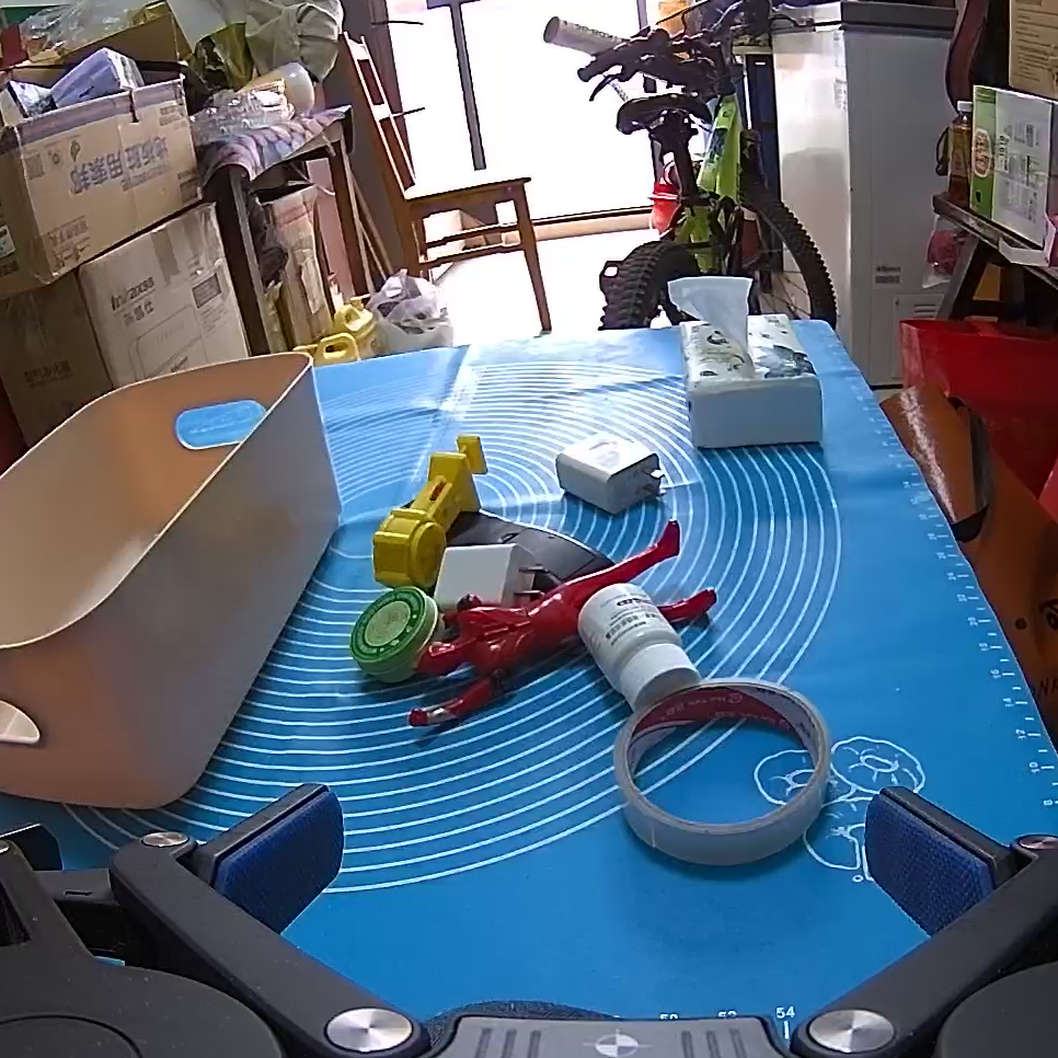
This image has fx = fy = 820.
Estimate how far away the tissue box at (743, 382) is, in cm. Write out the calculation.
Actual size ~ 8.9 cm
Endpoints: (687, 387), (816, 376)
Size in the image = sqrt((816 - 687)**2 + (387 - 376)**2) = 129 px
Depth = focal length * actual size / size in the image = 820 * 8.9 / 129 = 56.6 cm
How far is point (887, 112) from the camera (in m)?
1.30
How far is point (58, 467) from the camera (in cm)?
46.7
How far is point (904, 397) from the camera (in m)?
0.84
